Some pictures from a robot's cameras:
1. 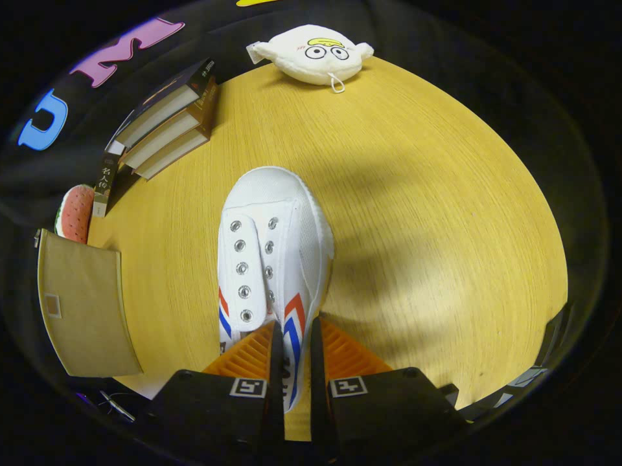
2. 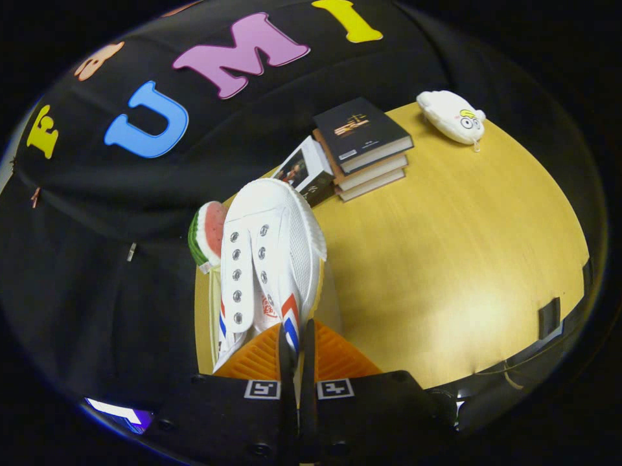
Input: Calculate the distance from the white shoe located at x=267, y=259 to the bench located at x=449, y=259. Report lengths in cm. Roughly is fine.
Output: approximately 33 centimetres
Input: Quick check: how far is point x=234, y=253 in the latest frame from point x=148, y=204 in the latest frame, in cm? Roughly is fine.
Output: approximately 90 centimetres
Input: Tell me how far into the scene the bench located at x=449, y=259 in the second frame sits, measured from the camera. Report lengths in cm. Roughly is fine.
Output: approximately 32 centimetres
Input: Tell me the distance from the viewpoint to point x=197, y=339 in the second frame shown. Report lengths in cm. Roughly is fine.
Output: approximately 61 centimetres
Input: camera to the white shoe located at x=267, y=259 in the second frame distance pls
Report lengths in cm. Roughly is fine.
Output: approximately 14 centimetres
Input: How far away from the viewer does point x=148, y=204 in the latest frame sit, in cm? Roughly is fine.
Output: approximately 75 centimetres
